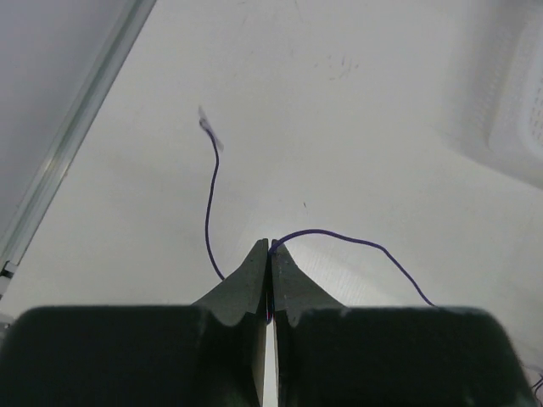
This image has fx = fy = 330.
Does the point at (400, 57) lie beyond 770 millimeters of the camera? No
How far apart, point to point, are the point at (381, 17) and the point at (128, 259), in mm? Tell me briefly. Around 480 millimeters.
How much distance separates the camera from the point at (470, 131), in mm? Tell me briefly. Somewhere near 454 millimeters.
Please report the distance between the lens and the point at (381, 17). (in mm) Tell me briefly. Roughly 461 millimeters from the viewpoint.
